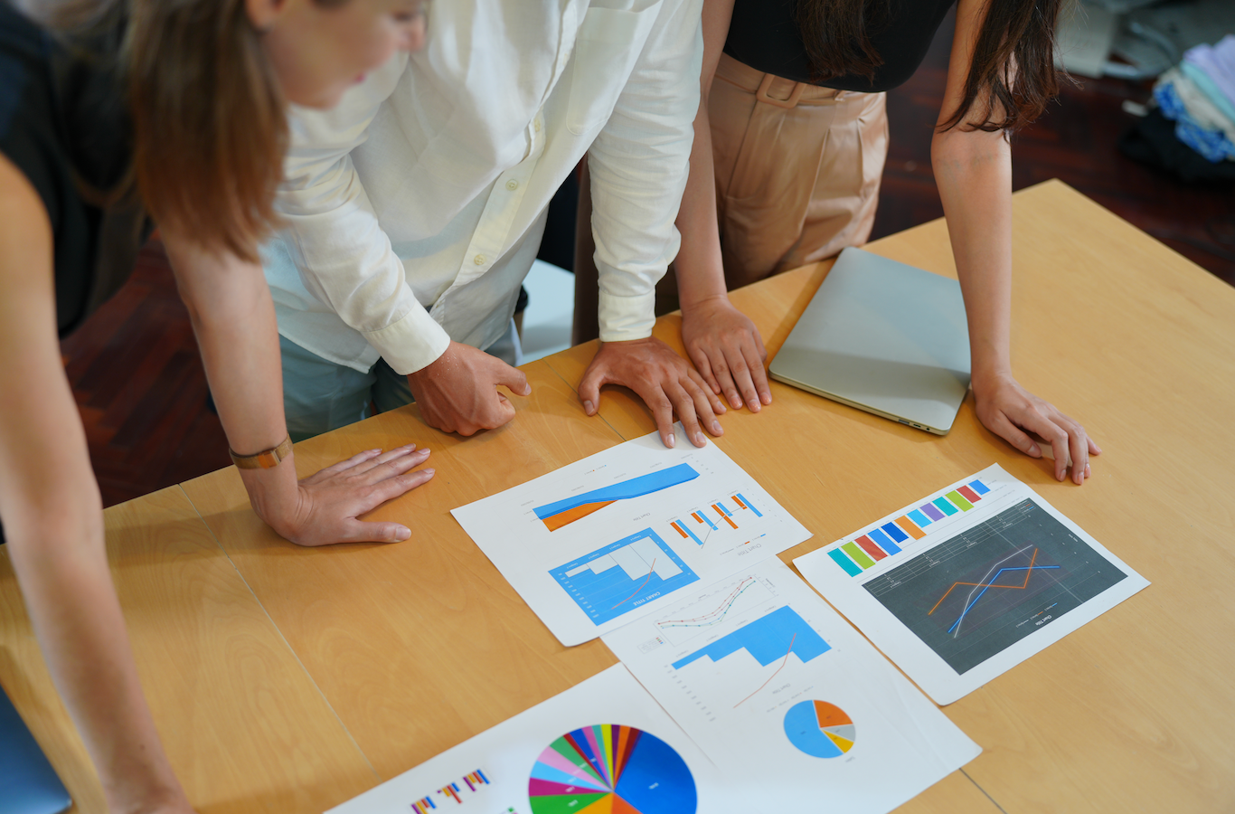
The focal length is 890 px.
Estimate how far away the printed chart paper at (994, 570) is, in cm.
97.7
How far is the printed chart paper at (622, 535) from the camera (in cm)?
98.8
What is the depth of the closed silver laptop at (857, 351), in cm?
126.1
